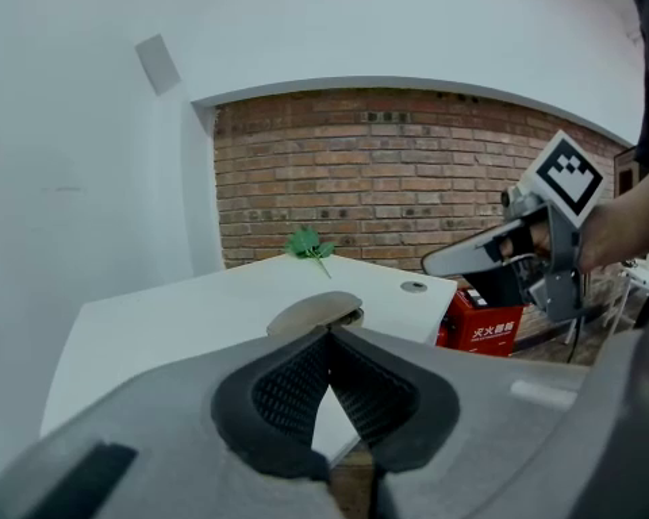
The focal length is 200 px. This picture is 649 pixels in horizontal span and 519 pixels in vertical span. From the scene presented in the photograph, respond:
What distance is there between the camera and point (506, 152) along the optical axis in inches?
26.98

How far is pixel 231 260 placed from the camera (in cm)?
94.3

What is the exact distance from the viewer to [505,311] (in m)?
0.717

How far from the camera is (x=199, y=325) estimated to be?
0.377m

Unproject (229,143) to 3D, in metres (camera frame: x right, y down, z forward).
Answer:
(-0.434, -0.507, 0.775)

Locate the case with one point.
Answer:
[311,312]

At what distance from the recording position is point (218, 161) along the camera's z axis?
80.3 centimetres

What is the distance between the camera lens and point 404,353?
8.1cm

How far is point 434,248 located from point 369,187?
15.89 inches

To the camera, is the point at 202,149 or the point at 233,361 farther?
the point at 202,149

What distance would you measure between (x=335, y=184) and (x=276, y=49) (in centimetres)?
59.0

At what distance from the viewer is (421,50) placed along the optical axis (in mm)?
474

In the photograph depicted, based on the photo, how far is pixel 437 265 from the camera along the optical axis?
180 mm

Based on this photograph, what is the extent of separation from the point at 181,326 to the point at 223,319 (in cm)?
8.9

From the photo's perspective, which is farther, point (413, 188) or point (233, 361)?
point (413, 188)

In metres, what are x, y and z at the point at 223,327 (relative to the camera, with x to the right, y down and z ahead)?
(-0.194, 0.137, 0.373)

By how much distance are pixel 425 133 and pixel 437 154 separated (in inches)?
4.22

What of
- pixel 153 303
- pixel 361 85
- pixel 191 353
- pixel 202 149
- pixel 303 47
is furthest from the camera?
pixel 202 149
